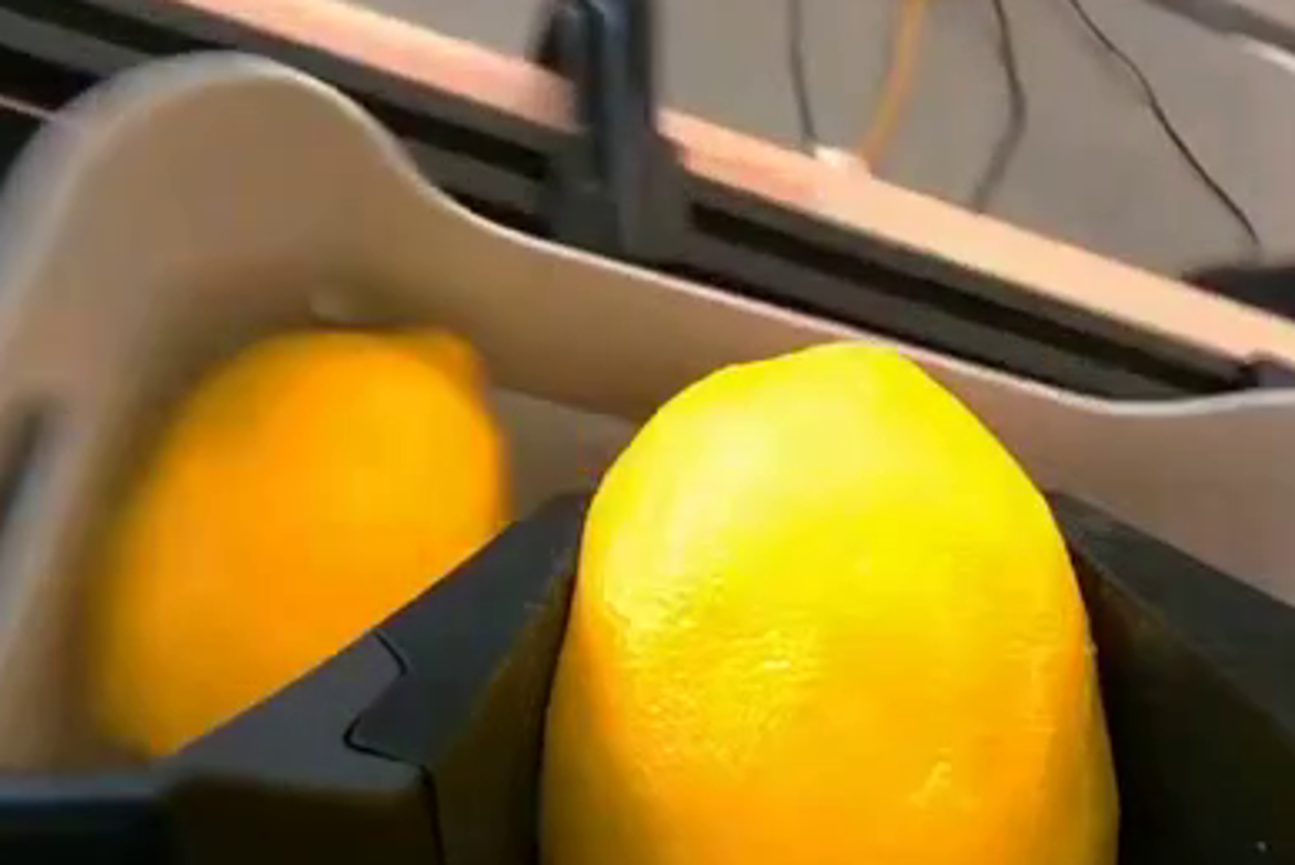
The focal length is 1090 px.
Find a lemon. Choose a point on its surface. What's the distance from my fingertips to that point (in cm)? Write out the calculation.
Where the fingertips would meet: at (834, 558), depth ≈ 10.9 cm
Lemon: at (829, 779), depth ≈ 7.3 cm
Ahead = object depth - fingertip depth = 7.3 - 10.9 = -3.6 cm
Right of the fingertips ≈ -0.4 cm
Down from the fingertips ≈ 0.9 cm
Straight-line distance = √(ahead² + right² + down²) = √((-3.6)² + (-0.4)² + 0.9²) = 3.7 cm
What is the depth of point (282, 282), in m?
0.16
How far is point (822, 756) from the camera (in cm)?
7.4
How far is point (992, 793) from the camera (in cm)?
7.4
